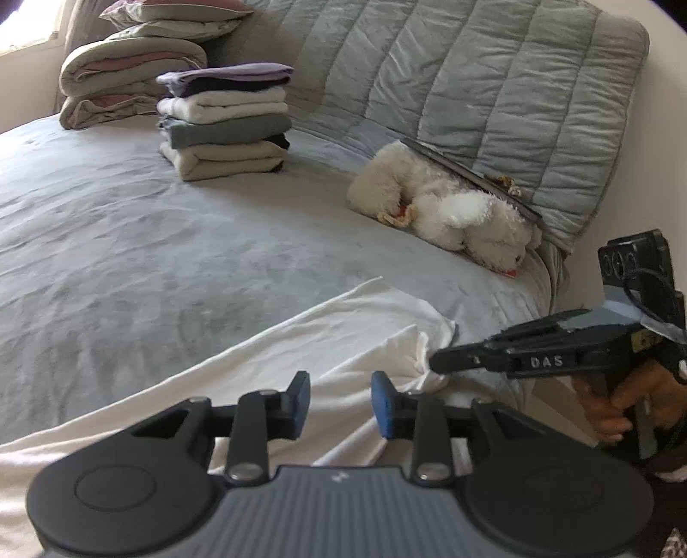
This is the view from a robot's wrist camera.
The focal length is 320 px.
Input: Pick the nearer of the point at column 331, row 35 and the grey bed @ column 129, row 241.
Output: The grey bed @ column 129, row 241 is closer.
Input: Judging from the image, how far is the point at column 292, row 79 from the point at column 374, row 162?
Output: ~485 mm
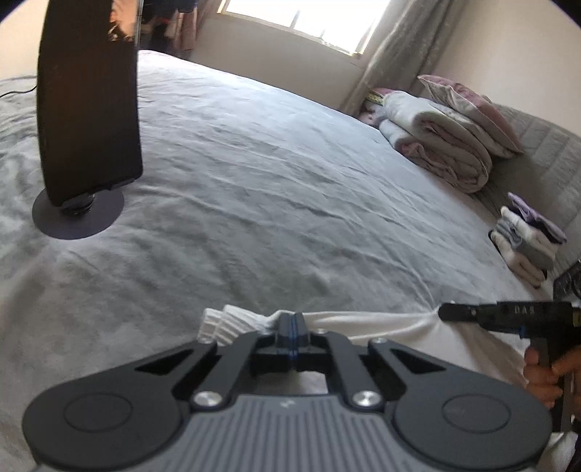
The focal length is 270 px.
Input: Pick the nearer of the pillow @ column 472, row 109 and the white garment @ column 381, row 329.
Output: The white garment is closer.
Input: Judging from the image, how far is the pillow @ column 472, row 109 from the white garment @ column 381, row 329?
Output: ~1238 mm
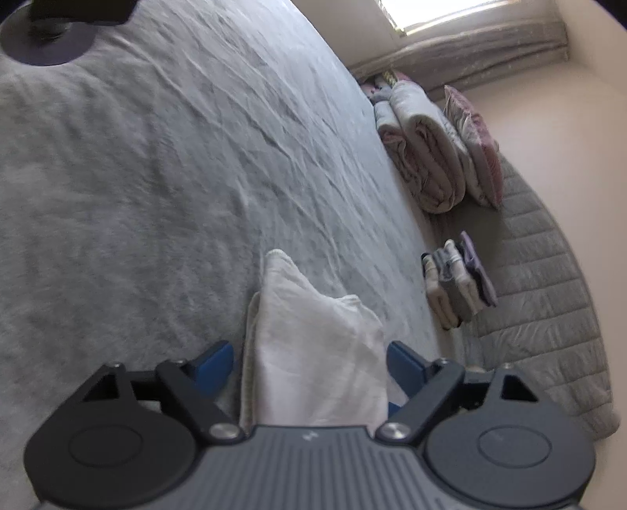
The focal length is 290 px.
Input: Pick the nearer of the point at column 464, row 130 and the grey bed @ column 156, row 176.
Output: The grey bed @ column 156, row 176 is closer.
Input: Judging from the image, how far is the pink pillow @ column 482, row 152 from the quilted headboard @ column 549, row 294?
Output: ~663 mm
